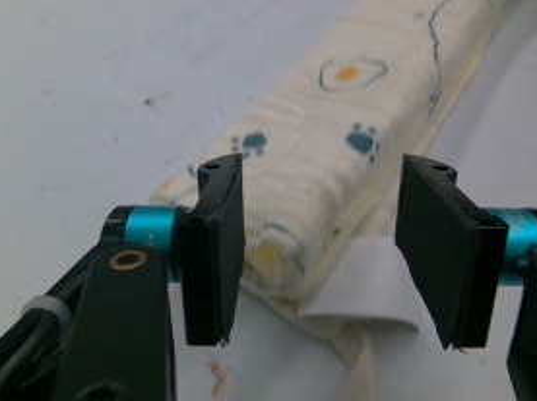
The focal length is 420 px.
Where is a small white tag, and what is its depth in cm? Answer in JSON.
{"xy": [367, 289], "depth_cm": 14.5}
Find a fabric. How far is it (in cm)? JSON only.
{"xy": [353, 109], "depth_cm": 17.7}
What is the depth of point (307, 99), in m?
0.184
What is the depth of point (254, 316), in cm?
14.6
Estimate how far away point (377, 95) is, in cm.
18.2
